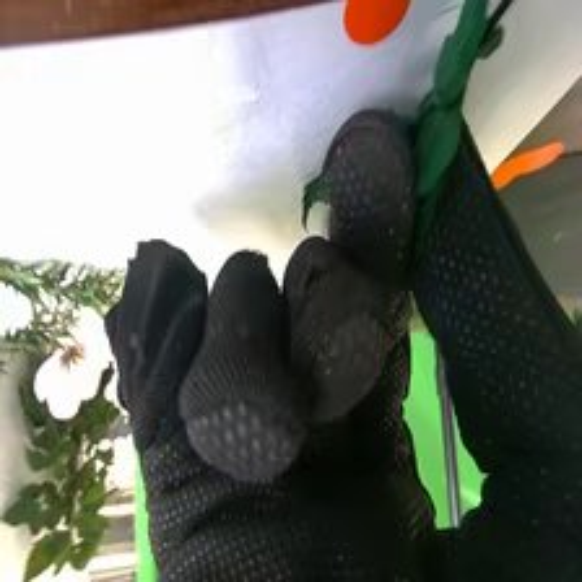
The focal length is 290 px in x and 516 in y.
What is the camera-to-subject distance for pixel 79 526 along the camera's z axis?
2.348m

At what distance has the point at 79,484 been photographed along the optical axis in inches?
93.98

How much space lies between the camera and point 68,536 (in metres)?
2.321

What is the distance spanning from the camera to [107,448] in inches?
101.98

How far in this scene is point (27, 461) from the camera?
2.293 metres

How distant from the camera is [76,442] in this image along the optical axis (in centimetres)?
239.2

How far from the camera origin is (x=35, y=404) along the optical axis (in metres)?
2.342

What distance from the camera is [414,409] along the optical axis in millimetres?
1208

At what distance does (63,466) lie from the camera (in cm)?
236.0
